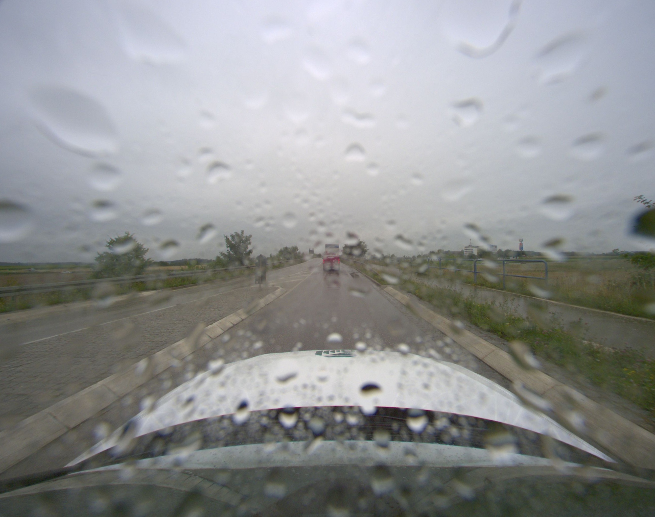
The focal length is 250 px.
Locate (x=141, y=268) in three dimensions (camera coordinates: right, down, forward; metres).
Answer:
(-13.38, 0.77, 17.24)

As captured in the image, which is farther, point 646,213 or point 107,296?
point 107,296

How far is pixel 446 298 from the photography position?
6.49 metres

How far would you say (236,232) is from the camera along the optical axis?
32570mm

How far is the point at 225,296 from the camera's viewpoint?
9022 millimetres

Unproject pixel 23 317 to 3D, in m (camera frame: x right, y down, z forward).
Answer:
(-9.42, 1.82, 7.49)

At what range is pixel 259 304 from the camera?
7914 mm

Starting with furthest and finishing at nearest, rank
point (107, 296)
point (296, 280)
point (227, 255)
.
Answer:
point (227, 255) → point (296, 280) → point (107, 296)

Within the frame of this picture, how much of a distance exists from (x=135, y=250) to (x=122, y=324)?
50.5ft

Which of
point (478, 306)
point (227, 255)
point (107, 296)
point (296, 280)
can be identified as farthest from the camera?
point (227, 255)

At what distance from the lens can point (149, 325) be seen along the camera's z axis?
5.11 metres

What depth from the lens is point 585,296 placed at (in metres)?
6.38

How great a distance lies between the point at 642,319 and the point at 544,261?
2975 mm

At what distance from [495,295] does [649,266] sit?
387 cm

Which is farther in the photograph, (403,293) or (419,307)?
(403,293)

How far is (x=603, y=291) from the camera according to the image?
642cm

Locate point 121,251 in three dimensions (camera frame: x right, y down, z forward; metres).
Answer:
(-14.89, -0.42, 17.34)

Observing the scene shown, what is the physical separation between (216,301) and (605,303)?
10627 mm

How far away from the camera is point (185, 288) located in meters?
14.3

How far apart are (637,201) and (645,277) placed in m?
2.15

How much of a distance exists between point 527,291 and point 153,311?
38.8ft

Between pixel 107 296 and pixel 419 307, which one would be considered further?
pixel 107 296

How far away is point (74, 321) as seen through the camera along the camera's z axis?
254 inches
